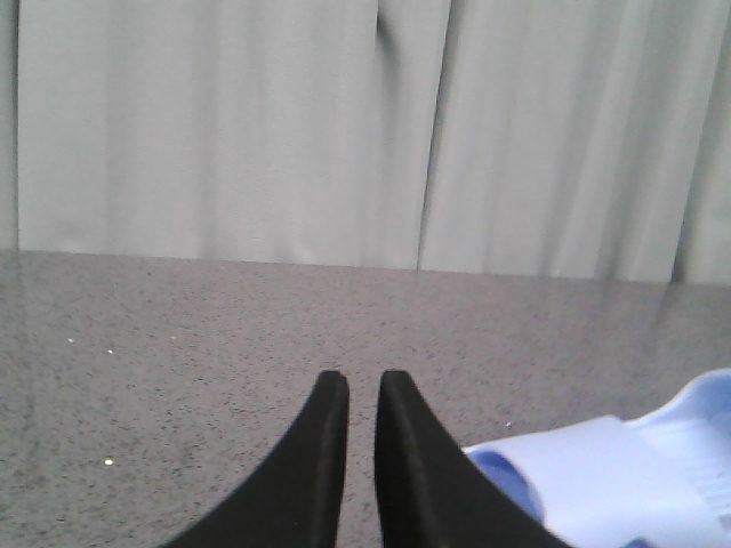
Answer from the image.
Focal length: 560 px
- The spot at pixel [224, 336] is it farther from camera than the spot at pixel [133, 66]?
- No
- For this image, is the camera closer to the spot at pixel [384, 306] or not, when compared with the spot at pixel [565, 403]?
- No
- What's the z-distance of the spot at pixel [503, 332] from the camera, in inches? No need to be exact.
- Approximately 22in.
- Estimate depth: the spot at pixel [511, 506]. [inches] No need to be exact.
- Estimated at 3in.
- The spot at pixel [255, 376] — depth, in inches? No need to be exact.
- It's roughly 16in from the lens.
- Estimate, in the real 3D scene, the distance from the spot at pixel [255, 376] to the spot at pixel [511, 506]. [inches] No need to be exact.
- They're about 14in apart.
